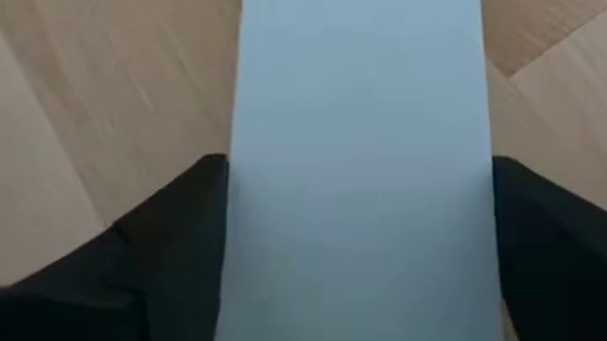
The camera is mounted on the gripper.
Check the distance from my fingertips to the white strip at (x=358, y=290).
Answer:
21 mm.
